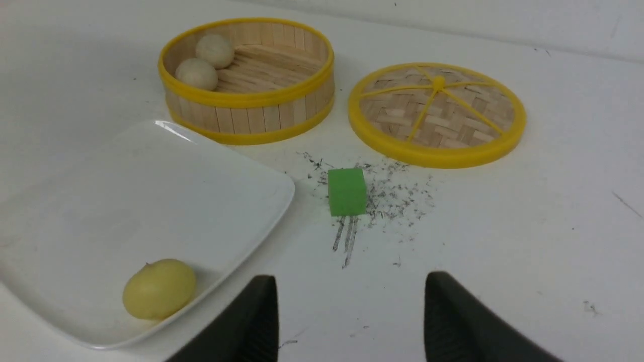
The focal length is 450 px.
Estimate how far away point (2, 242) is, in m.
0.42
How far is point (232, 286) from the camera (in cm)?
39.2
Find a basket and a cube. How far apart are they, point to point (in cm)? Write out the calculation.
Basket: pixel (269, 102), depth: about 51.3 cm
Cube: pixel (347, 186), depth: about 44.1 cm
Gap across the image: about 12.8 cm
Depth gap = 51.3 - 44.1 = 7.2 cm
Total distance = sqrt(gap across the image^2 + depth gap^2) = sqrt(12.8^2 + 7.2^2) = 14.7 cm
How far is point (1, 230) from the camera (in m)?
0.43
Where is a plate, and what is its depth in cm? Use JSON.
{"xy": [164, 196], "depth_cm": 47.0}
